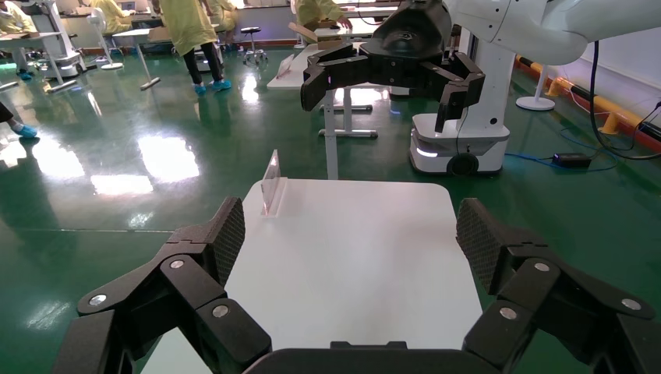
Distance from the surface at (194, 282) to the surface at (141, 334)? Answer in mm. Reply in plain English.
My estimate is 25mm.
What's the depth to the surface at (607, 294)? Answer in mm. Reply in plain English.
About 95mm.
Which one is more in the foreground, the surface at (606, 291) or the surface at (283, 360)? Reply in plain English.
It's the surface at (283, 360).
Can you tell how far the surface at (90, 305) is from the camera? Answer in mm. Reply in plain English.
90mm from the camera.
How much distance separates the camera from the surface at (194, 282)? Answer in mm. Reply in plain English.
97mm, roughly.
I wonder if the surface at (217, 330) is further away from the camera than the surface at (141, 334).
No
